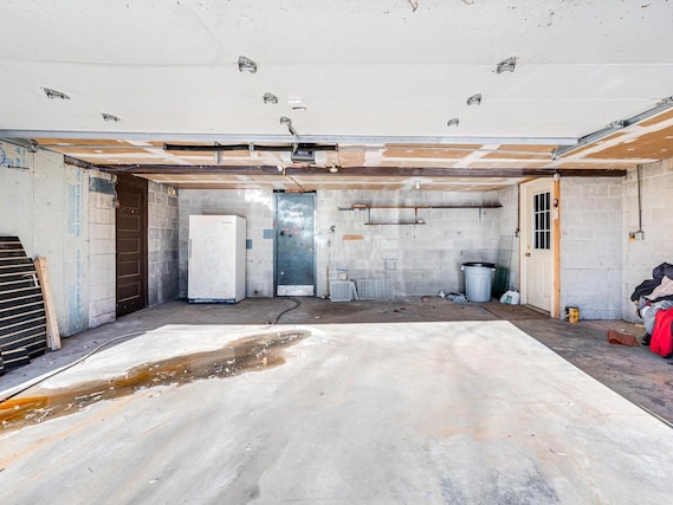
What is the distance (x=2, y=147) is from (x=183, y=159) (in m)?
1.76

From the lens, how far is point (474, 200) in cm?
728

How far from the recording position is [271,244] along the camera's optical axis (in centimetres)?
712

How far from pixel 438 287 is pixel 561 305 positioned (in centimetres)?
238

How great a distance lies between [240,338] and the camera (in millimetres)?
4188

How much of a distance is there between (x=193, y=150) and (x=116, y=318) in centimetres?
295

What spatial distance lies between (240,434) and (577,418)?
228cm

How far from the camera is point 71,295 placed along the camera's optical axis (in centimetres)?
422

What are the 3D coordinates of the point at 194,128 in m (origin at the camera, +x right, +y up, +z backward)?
(-1.40, 1.22, -3.31)

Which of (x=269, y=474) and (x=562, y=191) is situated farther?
(x=562, y=191)

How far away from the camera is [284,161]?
179 inches

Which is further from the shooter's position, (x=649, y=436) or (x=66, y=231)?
(x=66, y=231)

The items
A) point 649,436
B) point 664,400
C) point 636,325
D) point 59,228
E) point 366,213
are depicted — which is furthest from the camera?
point 366,213

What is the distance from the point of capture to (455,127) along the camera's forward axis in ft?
10.5

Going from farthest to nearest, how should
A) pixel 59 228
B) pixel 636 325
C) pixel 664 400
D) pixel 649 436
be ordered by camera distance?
pixel 636 325 → pixel 59 228 → pixel 664 400 → pixel 649 436

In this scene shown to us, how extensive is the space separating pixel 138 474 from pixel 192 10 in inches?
92.5

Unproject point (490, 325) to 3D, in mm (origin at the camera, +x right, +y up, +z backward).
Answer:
(2152, -1029, -4818)

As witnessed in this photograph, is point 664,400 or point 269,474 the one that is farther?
point 664,400

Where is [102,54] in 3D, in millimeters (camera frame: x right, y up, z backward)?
(-1369, 1153, -1952)

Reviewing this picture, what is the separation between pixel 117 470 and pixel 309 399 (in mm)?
1280

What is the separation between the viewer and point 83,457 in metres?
1.92

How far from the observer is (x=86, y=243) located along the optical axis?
4.44 metres

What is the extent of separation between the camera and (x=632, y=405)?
257 centimetres
